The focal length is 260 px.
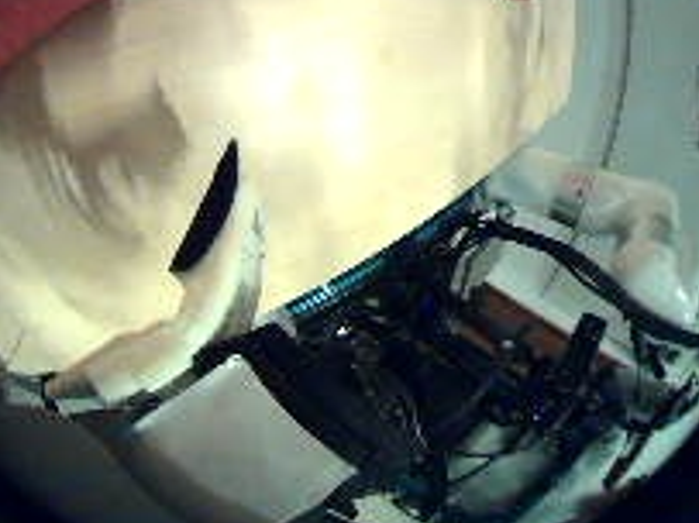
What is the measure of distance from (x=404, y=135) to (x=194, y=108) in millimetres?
134

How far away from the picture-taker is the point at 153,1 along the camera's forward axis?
0.043 metres

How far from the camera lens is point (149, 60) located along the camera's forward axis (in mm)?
59

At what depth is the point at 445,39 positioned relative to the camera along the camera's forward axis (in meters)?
0.130

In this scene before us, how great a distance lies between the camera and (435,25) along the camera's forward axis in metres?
0.117

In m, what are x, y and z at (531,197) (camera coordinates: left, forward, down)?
(-0.268, 0.342, -0.064)

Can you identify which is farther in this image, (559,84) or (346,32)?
(559,84)

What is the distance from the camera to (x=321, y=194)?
152 millimetres

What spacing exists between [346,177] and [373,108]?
45 mm

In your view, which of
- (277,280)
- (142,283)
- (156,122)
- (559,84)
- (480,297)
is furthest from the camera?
(480,297)

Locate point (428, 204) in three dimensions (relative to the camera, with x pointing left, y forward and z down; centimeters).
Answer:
(-7.2, 23.5, -4.7)

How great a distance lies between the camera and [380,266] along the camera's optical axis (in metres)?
0.352

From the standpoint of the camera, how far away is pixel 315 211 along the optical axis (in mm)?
158

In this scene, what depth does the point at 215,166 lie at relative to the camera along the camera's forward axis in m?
0.104

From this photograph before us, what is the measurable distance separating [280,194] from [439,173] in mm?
147

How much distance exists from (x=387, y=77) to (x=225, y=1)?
10.0cm

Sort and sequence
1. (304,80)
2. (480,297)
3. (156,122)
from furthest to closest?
(480,297) > (304,80) > (156,122)

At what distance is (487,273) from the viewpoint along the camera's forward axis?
1513 millimetres

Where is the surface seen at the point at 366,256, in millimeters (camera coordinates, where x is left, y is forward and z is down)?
(-14, 222, -4)

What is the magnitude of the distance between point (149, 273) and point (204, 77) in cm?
10.6

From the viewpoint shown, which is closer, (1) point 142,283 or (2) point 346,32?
(2) point 346,32

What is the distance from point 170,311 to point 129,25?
0.153 meters

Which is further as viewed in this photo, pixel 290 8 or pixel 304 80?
pixel 304 80
